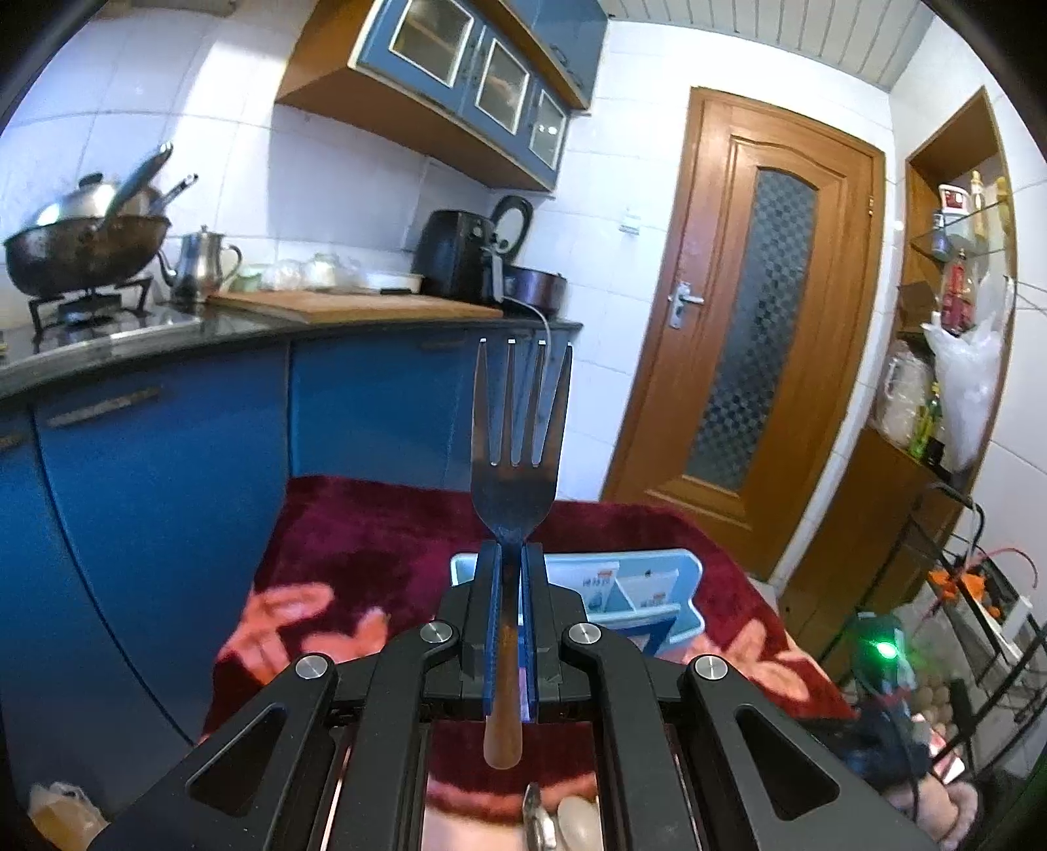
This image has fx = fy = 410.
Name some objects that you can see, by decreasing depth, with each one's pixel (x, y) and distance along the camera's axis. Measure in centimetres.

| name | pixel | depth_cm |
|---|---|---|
| dark cooking pot | [544, 291] | 135.1 |
| wooden door | [743, 385] | 132.4 |
| blue wall cabinet | [543, 136] | 116.2 |
| black air fryer | [451, 258] | 106.4 |
| blue wall cabinet | [370, 407] | 69.1 |
| silver kettle | [197, 274] | 58.2 |
| wooden cutting board | [301, 306] | 51.4 |
| light blue plastic tray | [618, 613] | 22.6 |

